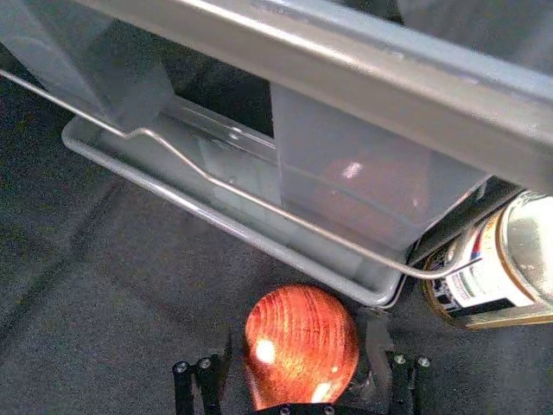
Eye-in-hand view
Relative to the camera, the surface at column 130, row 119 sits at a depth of 18.1 cm.
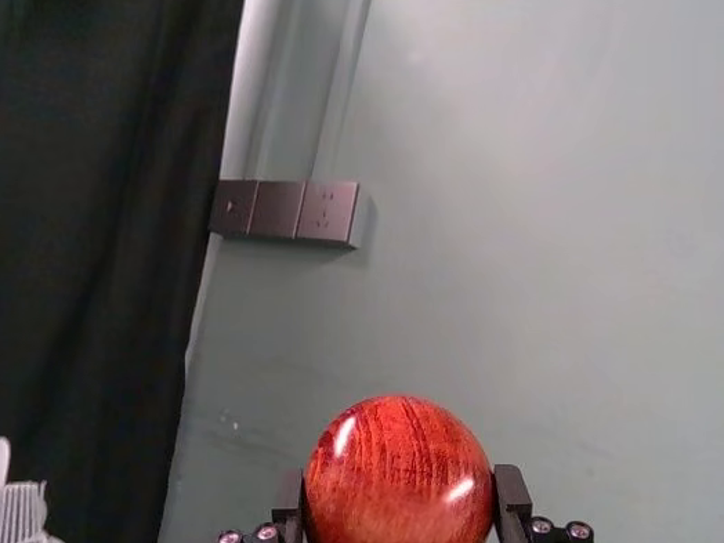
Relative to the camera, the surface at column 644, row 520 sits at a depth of 56.5 cm.
